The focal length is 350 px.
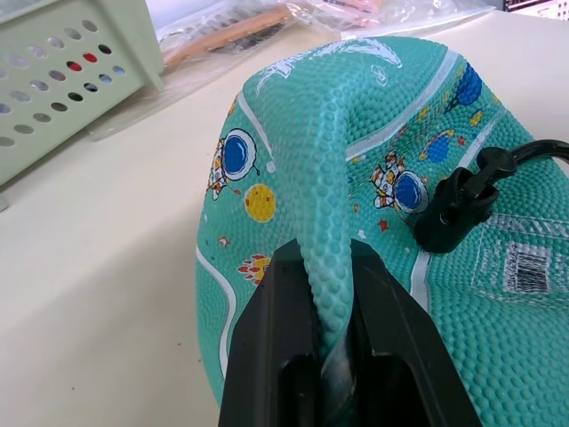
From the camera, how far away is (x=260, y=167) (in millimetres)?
113

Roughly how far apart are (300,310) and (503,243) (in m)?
0.117

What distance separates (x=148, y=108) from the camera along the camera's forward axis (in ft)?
1.196

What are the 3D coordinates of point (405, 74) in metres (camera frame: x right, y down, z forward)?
(0.038, -0.044, 0.110)

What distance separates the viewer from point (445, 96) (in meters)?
0.133

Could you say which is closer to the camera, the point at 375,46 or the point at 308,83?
the point at 308,83

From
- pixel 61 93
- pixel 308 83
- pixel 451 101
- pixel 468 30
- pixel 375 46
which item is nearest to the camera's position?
pixel 308 83

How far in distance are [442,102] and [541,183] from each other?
0.055 meters

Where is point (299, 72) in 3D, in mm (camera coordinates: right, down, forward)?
(3, -37, 91)

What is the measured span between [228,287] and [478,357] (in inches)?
3.09

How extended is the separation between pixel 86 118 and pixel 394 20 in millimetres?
401

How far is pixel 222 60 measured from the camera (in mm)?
428

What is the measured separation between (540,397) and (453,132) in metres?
0.103

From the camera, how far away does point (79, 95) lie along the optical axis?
300 mm

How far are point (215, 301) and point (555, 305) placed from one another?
4.49 inches

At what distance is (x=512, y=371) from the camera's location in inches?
3.33

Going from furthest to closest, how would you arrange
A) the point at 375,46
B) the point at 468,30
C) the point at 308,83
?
the point at 468,30, the point at 375,46, the point at 308,83

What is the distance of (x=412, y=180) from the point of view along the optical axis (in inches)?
5.63

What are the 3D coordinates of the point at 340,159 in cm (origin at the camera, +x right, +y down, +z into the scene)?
(1.1, -1.1, 7.2)

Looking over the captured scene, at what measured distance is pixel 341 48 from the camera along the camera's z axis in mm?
102

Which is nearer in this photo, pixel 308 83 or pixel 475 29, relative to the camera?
pixel 308 83

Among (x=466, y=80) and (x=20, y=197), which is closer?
(x=466, y=80)

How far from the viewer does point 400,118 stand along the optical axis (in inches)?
4.49
